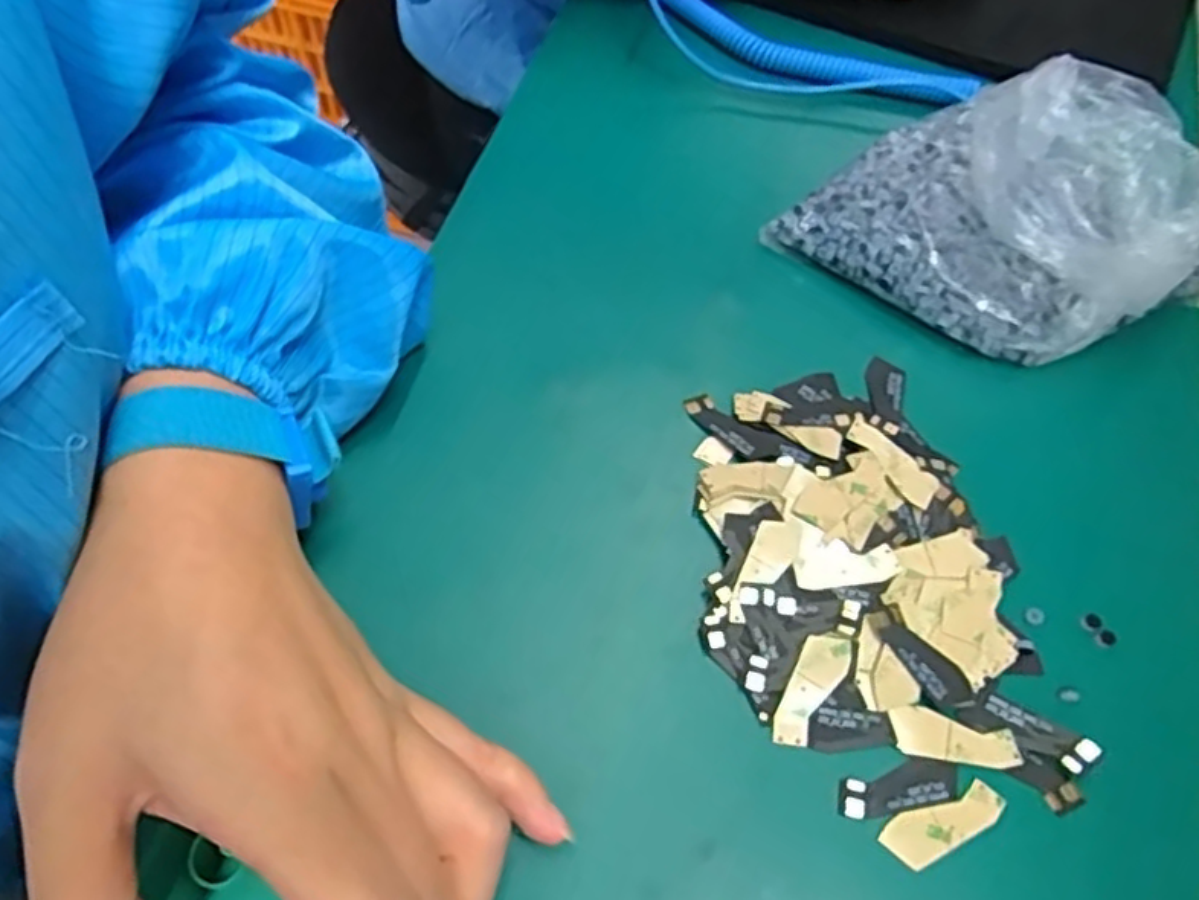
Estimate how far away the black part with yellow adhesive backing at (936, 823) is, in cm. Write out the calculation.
Edge pixels: (892, 853), (994, 789)
True size ≈ 3.5 cm
Size in pixels = √((994 − 892)² + (853 − 789)²) = 120 px
Focal length ≈ 880 px
Distance = focal length × true size / size in pixels = 880 × 3.5 / 120 = 25.7 cm
